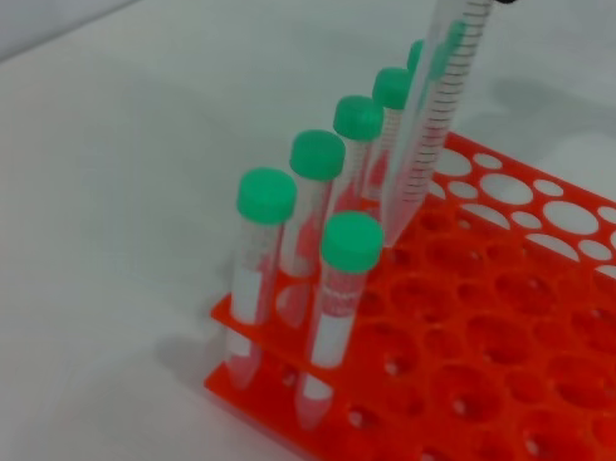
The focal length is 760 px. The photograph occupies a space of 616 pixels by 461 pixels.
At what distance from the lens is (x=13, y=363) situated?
328mm

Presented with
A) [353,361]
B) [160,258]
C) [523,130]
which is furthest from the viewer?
[523,130]

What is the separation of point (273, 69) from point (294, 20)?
9.1cm

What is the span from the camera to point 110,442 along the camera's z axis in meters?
0.305

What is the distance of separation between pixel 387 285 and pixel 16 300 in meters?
0.170

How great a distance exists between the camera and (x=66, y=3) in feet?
1.828

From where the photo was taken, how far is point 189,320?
0.362 m

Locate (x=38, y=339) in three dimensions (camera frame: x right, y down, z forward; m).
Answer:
(-0.119, 0.048, 0.339)

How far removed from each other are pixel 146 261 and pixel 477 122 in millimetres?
282

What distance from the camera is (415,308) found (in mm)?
330

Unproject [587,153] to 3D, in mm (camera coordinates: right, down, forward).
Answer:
(198, -54, 547)

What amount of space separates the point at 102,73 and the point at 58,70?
0.028m

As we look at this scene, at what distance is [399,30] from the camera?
65.8 centimetres

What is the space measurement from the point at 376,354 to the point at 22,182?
227mm

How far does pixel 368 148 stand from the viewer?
1.082 feet

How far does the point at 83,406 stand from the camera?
316 mm

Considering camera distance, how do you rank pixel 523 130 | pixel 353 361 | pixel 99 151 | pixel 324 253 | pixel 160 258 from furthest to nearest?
1. pixel 523 130
2. pixel 99 151
3. pixel 160 258
4. pixel 353 361
5. pixel 324 253

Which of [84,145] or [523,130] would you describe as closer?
[84,145]

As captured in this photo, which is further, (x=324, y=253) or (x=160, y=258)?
(x=160, y=258)

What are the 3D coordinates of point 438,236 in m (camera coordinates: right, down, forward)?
(0.062, 0.003, 0.366)

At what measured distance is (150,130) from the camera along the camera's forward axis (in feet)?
1.577

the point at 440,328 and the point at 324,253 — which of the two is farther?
the point at 440,328

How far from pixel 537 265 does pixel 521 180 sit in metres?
0.069
